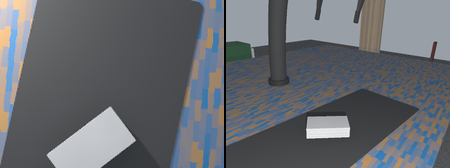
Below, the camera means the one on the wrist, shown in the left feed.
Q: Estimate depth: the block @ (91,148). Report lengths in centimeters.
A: 38.0 centimeters
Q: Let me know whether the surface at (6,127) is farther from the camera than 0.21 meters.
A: yes
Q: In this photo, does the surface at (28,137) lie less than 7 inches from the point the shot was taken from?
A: no
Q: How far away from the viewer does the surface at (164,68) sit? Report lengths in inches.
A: 17.0 inches
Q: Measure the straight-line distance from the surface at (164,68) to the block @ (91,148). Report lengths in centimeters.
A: 16.3 centimeters
